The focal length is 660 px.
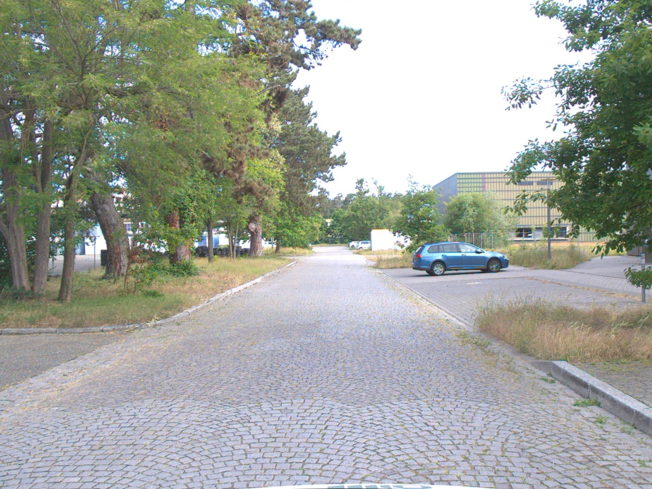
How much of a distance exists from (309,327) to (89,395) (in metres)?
5.50

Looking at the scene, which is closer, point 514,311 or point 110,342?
point 514,311

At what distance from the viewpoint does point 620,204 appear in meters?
9.65

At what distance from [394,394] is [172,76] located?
22.8 feet

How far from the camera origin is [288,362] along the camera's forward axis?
8.52 meters

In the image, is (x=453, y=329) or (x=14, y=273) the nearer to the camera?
(x=453, y=329)

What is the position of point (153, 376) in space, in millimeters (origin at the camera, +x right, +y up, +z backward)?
(-2112, -1533, -8103)

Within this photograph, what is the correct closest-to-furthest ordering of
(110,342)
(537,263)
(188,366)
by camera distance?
(188,366), (110,342), (537,263)

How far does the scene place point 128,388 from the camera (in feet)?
24.7

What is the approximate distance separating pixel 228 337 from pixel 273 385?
4566 millimetres

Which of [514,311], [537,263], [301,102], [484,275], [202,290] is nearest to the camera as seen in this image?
[514,311]

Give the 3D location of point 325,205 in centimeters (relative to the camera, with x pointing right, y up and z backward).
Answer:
(-4, 330, -5914)

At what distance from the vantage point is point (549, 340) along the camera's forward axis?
8696 millimetres

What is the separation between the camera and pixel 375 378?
7442mm

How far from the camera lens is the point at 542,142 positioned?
34.6ft

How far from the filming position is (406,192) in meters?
42.3

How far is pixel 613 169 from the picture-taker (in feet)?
35.3

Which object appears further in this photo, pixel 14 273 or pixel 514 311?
pixel 14 273

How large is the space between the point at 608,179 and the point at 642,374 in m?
4.79

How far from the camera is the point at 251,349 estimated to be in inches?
383

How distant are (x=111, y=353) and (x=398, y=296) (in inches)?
414

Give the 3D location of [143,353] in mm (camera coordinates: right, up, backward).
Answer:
(-2823, -1615, -10289)

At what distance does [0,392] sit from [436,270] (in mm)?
24462
